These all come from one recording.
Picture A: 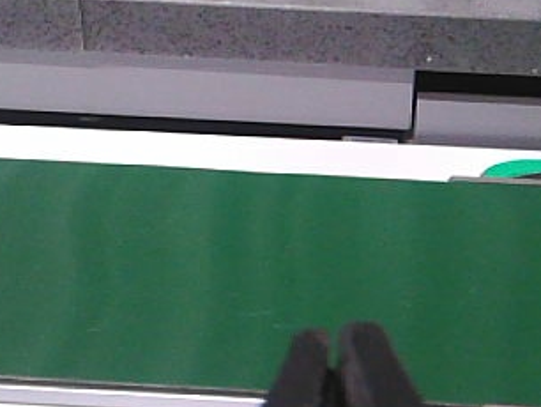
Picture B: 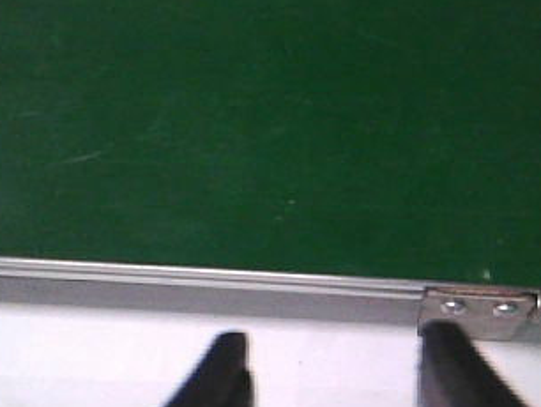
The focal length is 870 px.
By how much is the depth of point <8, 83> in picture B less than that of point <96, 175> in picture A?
4.6 in.
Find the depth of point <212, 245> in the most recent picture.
Approximately 10.6 in.
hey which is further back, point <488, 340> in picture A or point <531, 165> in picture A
Point <531, 165> in picture A.
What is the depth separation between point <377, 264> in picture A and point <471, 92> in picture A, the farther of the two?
Approximately 9.5 in.
